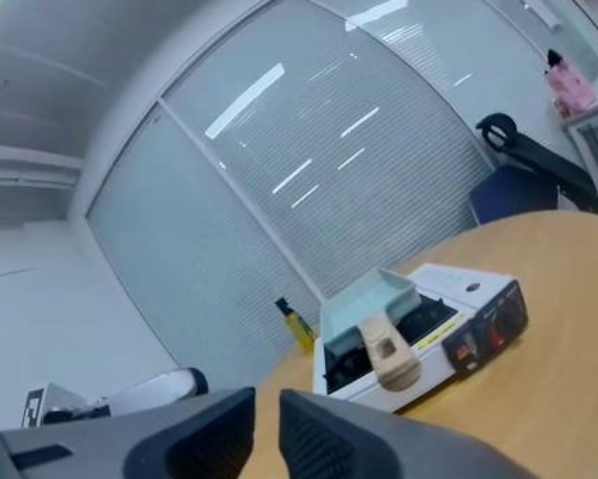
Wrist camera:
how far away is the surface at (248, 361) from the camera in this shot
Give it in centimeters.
104.2 centimeters.
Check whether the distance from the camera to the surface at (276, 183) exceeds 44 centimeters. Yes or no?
Yes.
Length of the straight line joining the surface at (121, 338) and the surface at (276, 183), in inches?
53.3 inches.
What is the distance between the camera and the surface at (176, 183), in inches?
43.5 inches.
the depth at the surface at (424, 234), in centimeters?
94.3 centimeters.
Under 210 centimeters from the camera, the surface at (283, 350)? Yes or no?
Yes.
